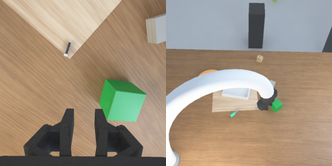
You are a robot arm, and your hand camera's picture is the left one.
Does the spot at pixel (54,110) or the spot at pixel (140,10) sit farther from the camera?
The spot at pixel (54,110).
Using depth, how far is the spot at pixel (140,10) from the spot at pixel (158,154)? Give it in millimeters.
296 millimeters.
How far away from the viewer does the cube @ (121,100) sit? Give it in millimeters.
177 millimeters.
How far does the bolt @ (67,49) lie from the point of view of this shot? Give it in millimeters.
183 millimeters.
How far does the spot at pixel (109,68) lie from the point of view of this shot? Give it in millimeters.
207 millimeters.
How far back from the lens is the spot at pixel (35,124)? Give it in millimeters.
224 millimeters.
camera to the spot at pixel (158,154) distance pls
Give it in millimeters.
299 millimeters.
